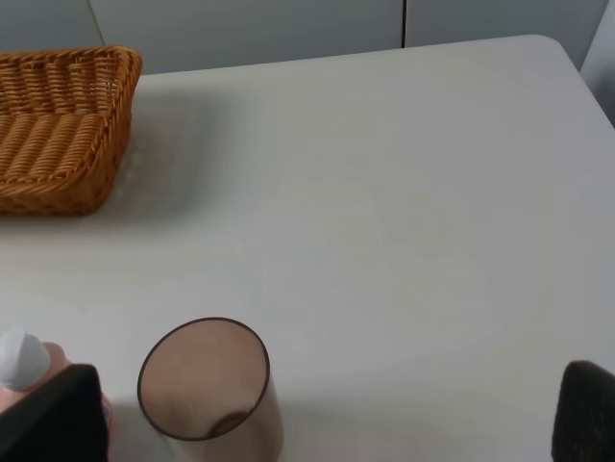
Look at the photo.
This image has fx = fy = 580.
point (x=483, y=120) distance from lens (cm) = 56
point (x=67, y=130) camera range (cm) = 58
point (x=45, y=296) depth (cm) = 45
distance camera to point (x=365, y=267) (cm) = 45
point (x=250, y=115) z distance from camera (cm) = 59
depth reading for point (x=499, y=423) (cm) = 36
measured depth of point (x=498, y=437) (cm) = 35
spatial distance point (x=67, y=130) to point (x=45, y=296) (cm) = 20
